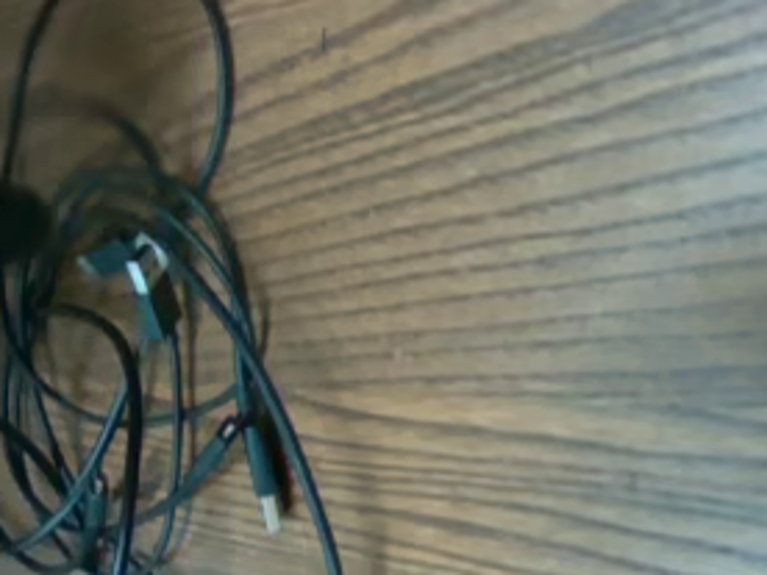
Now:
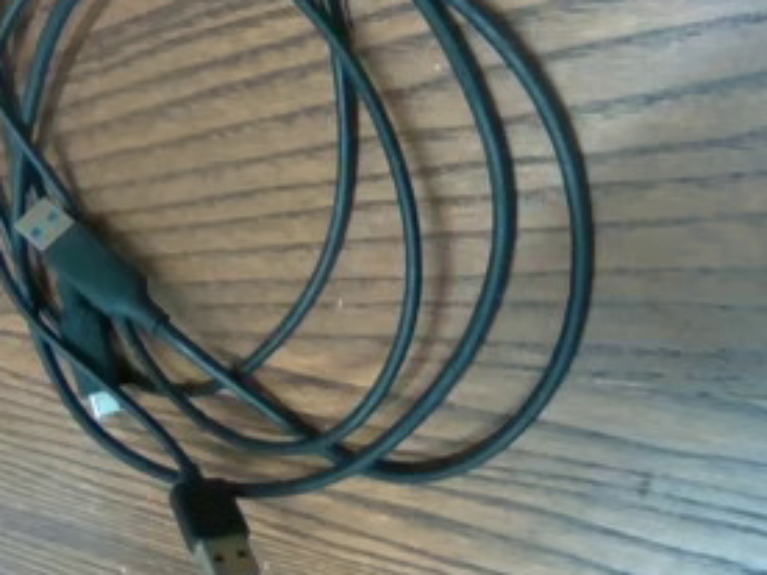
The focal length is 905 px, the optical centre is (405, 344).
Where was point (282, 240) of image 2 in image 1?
[355, 306]
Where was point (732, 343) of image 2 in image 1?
[689, 364]
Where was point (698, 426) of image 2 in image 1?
[669, 431]
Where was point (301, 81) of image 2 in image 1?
[372, 186]
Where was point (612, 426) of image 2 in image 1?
[605, 436]
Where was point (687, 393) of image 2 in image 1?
[659, 405]
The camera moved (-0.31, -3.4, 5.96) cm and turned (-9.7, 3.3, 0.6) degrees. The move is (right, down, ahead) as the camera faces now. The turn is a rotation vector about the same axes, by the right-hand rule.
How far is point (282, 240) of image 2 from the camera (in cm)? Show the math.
In image 1: (355, 306)
Lens distortion: small
With the camera's turn undone = (355, 306) rotated by (9.7, -3.3, -0.6) degrees = (299, 150)
Shift in y = 150 − 240 = -90 px
Pixels from centre = 150 − 344 = -194 px
Depth = (focal length × move down − pixels from centre × move ahead) ÷ shift = (905 × (-3.4) − (-194) × 5.96) ÷ (-90) = (-3077 − (-1156.24)) ÷ (-90) = -1920.76 ÷ (-90) = 21.3 cm
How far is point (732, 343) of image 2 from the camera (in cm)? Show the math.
In image 1: (689, 364)
Lens distortion: small
With the camera's turn undone = (689, 364) rotated by (9.7, -3.3, -0.6) degrees = (635, 208)
Shift in y = 208 − 343 = -135 px
Pixels from centre = 208 − 344 = -136 px
Depth = (focal length × move down − pixels from centre × move ahead) ÷ shift = (905 × (-3.4) − (-136) × 5.96) ÷ (-135) = (-3077 − (-810.56)) ÷ (-135) = -2266.44 ÷ (-135) = 16.8 cm
